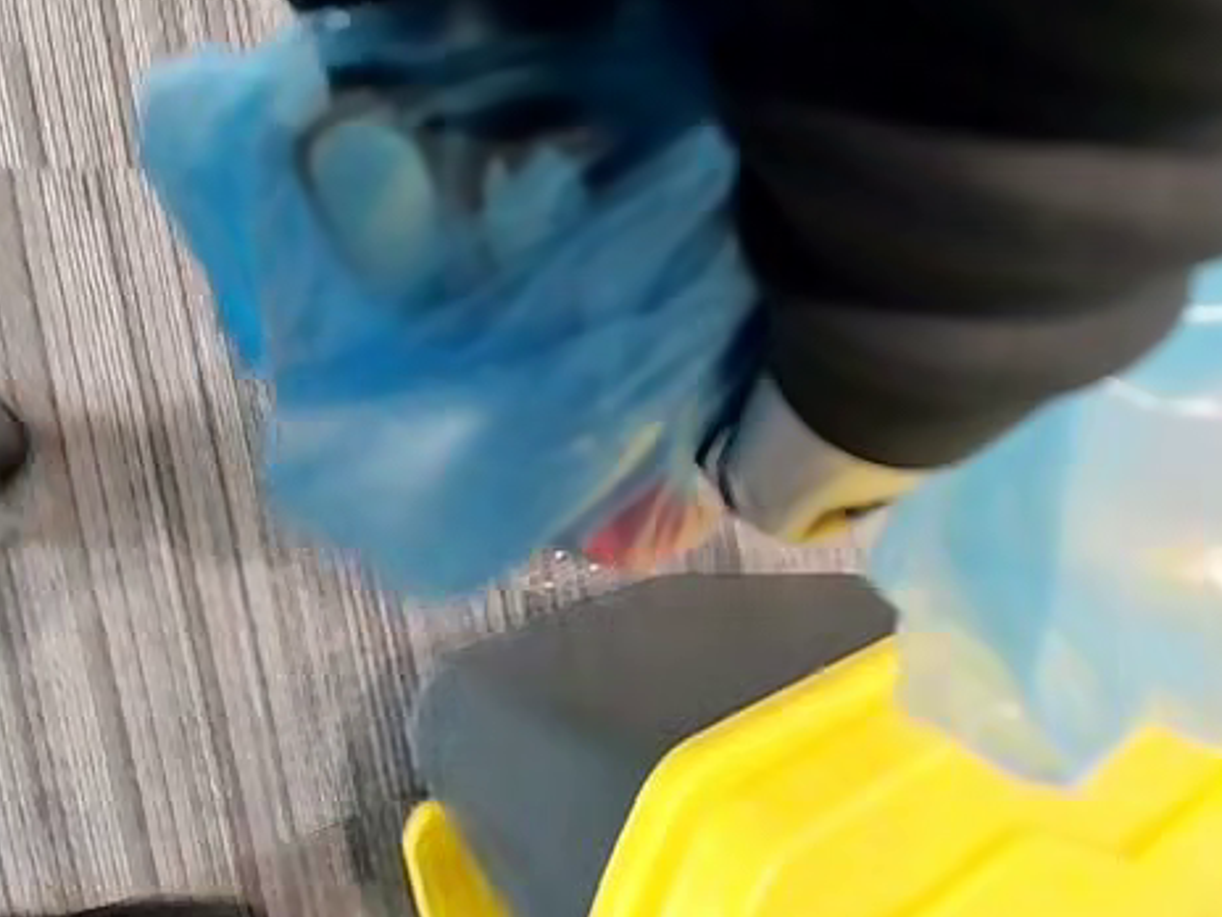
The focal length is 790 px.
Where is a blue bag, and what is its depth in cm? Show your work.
Location: (451, 217)
Opposite edges: (378, 7), (588, 539)
Size in pixels = sqrt((588 - 378)^2 + (539 - 7)^2) = 572 px
Actual size: about 5.7 cm
Depth = focal length * actual size / size in pixels = 790 * 5.7 / 572 = 7.9 cm
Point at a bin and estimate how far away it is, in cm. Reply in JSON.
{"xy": [693, 828], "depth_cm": 21.7}
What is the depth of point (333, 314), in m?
0.081
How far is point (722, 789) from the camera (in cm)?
22.4
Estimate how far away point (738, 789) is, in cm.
22.4
